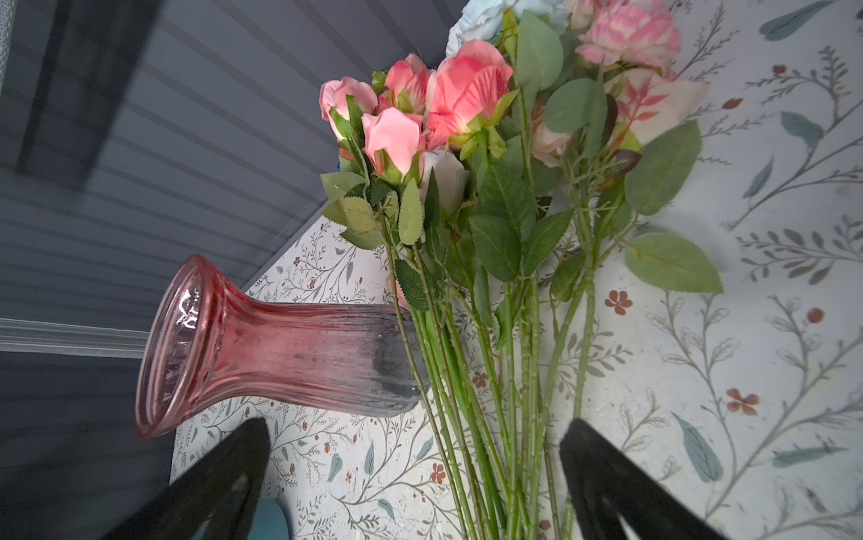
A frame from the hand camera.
[request] Suppose the pink rose at <469, 81> got nudged directly toward the vase. Would it move to the right or left in the image?
[reply] Left
[request] Which side of the pink rose at <469, 81>, left or right as the camera sees it, would you poke so that it slides farther from the vase?
[reply] Left
[request] If you slide a sheet of paper down over the printed photo from its top edge, which of the vase or the pink rose at <469, 81> gets hidden first?
[reply] The pink rose
